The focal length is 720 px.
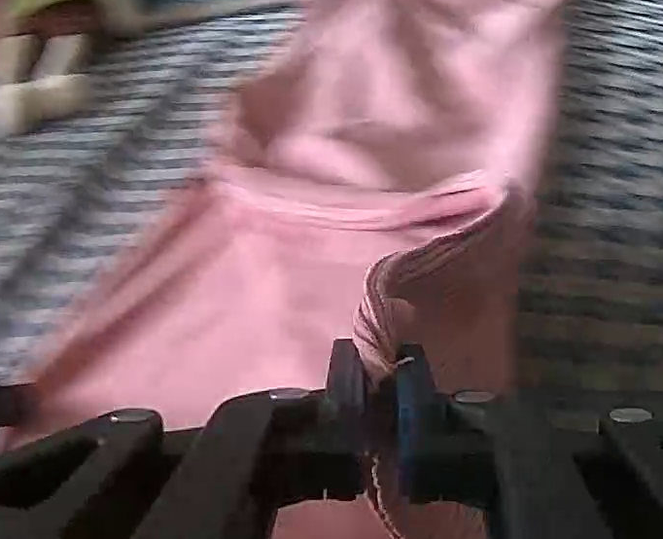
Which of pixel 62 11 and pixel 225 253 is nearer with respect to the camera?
pixel 225 253

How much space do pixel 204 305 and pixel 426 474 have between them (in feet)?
0.762

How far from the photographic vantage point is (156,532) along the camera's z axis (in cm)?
6.6

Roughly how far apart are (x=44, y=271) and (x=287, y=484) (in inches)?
13.95

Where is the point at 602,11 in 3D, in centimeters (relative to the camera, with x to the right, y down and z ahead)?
(18.6, -17.5, 45.4)

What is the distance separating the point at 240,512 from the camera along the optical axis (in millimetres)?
71

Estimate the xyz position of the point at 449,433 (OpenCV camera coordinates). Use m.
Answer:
(0.015, 0.022, 0.094)

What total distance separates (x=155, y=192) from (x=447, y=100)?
184 mm

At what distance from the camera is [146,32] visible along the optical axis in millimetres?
690

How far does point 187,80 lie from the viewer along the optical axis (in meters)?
0.556

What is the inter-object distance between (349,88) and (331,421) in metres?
0.347

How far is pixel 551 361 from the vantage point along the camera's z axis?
25.7cm

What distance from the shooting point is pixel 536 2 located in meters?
0.467

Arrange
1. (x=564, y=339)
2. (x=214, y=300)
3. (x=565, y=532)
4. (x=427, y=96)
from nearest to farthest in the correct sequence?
(x=565, y=532), (x=564, y=339), (x=214, y=300), (x=427, y=96)

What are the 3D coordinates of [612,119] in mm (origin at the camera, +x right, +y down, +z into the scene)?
(149, -77, 359)

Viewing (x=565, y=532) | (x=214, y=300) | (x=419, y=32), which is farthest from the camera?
(x=419, y=32)

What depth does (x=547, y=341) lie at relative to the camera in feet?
0.869

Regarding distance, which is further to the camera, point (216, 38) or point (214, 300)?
point (216, 38)

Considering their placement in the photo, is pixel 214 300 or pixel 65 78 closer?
pixel 214 300

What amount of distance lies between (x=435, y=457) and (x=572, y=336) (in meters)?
0.192

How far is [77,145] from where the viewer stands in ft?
1.735

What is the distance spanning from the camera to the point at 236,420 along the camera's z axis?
9.2 cm
